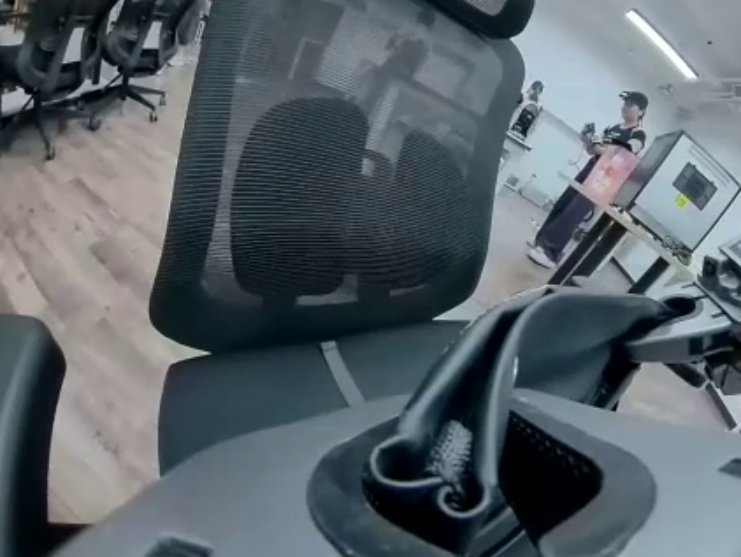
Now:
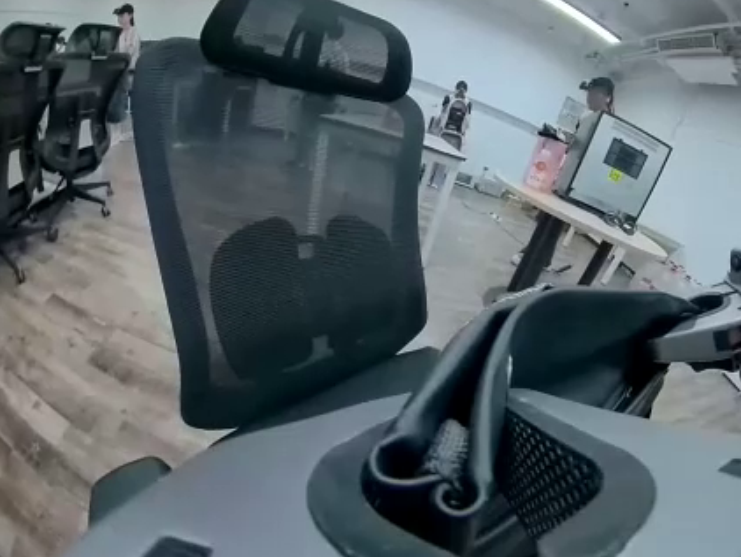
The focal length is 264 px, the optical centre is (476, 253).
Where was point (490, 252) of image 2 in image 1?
[527, 255]
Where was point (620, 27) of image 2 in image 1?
[699, 64]
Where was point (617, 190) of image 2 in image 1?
[680, 216]
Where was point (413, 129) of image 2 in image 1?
[512, 75]
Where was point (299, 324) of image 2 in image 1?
[334, 245]
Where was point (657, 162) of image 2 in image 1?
[725, 198]
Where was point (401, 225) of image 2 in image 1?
[477, 172]
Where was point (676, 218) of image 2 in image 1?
hidden
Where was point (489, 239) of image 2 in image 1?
[526, 243]
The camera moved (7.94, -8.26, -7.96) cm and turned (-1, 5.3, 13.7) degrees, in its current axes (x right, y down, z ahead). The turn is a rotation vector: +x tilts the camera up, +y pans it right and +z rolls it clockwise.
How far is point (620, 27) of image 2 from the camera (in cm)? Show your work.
Match in image 1: (699, 64)
Lens distortion: too large to triangulate
Estimated depth ≈ 288.1 cm
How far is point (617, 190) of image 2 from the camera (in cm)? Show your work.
Match in image 1: (680, 216)
Lens distortion: too large to triangulate
Estimated depth ≈ 124.1 cm
